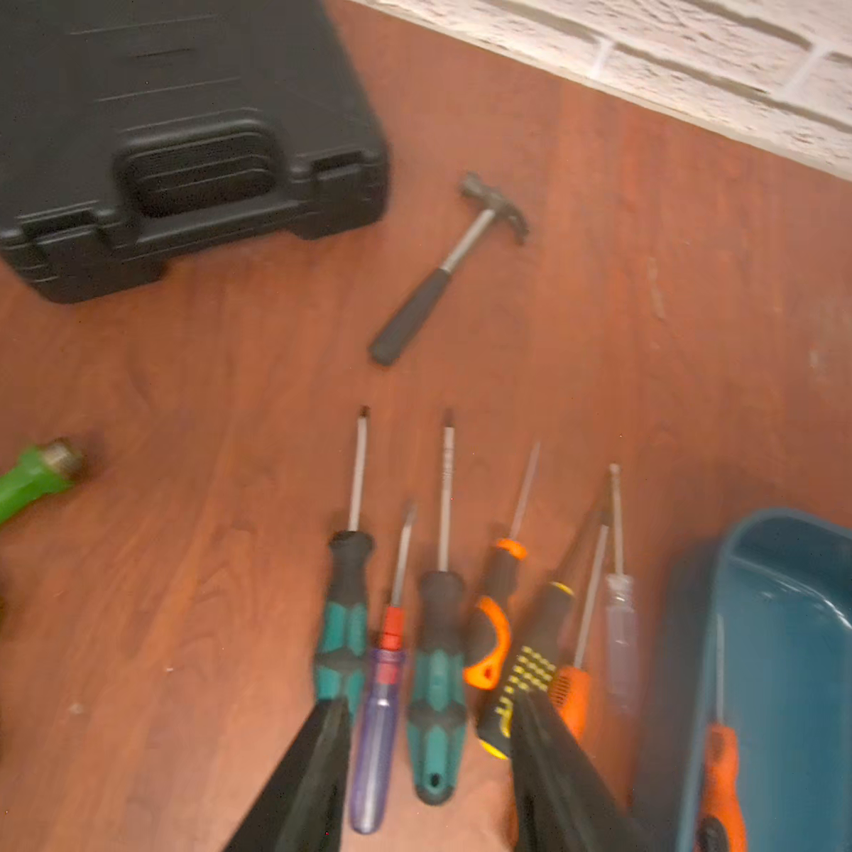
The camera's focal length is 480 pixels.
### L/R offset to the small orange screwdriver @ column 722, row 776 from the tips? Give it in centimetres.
About 16.2 cm right.

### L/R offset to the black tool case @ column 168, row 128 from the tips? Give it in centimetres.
About 16.1 cm left.

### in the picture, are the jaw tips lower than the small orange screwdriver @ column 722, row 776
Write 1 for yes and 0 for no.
0.

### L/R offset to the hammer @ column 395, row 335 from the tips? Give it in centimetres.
About 3.0 cm left.

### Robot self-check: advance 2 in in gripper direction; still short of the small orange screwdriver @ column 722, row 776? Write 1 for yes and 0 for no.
1

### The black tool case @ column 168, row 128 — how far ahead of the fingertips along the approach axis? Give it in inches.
It's 10.6 in.

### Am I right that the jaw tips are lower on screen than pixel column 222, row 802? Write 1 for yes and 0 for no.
0.

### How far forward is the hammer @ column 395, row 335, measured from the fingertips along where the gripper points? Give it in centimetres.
Approximately 26.5 cm.

